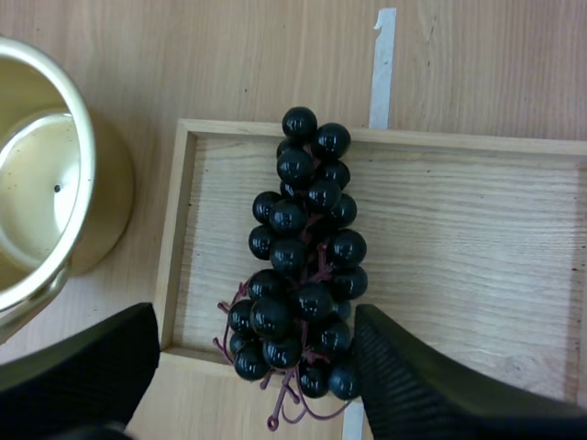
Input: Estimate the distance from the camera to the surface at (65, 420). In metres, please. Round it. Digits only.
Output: 0.07
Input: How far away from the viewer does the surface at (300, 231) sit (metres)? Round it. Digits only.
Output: 0.19
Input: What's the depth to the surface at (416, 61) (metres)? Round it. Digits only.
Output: 0.23
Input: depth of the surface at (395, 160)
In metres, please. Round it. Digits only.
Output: 0.22
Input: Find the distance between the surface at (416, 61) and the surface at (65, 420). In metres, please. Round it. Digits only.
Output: 0.25
